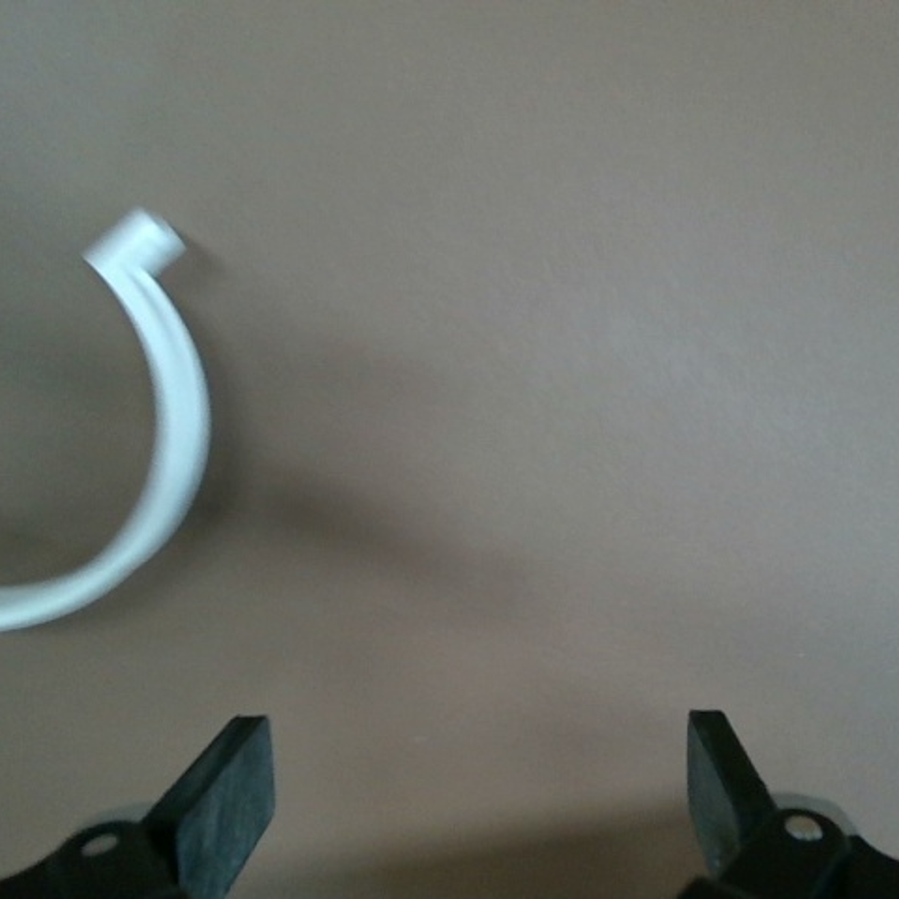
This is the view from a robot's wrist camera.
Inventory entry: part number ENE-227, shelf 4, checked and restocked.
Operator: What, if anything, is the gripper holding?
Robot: The gripper isn't holding anything.
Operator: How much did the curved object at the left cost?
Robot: Can't tell from the photo
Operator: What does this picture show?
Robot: A white curved object with a short crosspiece at its end lies at the left on a plain grey-brown surface, with two dark gripper fingers at the bottom.
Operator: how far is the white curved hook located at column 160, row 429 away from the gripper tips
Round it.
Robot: The fingertips are 19 cm from the white curved hook located at column 160, row 429.
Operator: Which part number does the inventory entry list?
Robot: ENE-227
